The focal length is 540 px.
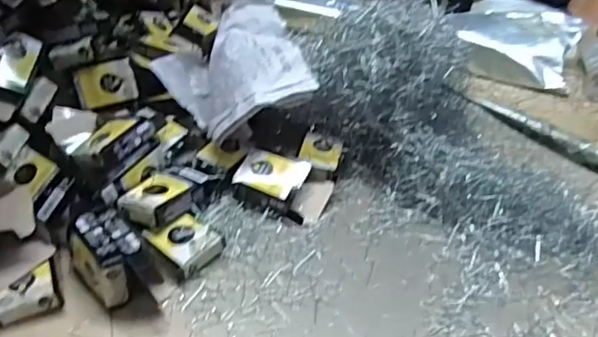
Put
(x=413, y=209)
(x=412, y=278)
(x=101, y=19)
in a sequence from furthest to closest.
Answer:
(x=101, y=19) → (x=413, y=209) → (x=412, y=278)

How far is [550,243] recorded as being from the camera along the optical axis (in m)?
0.544

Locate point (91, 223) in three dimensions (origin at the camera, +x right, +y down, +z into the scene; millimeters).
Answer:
(-184, 49, 478)

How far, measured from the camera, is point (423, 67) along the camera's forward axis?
1.859 feet

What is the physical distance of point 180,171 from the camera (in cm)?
57.6

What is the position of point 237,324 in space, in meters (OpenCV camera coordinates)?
(-0.053, 0.135, 0.467)

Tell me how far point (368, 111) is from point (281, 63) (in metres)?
0.108

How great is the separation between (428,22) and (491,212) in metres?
0.209

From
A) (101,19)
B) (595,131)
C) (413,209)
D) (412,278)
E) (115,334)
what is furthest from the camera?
(595,131)

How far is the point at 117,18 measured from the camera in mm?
766

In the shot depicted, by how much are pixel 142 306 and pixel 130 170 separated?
13.9 centimetres

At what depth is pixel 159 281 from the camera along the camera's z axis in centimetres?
49.3

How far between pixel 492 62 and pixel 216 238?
1.683ft

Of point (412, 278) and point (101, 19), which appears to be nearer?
point (412, 278)

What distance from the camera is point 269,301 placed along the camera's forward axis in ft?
1.598

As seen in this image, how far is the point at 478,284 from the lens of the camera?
50.7cm

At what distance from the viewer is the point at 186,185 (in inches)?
21.37

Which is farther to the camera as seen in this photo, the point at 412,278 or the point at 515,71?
the point at 515,71

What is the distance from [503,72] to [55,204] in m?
0.626

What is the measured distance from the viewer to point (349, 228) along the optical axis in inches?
22.06

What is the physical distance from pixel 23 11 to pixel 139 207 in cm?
24.9

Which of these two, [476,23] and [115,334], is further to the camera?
[476,23]

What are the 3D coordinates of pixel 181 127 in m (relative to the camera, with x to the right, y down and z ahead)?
(-0.137, -0.048, 0.631)
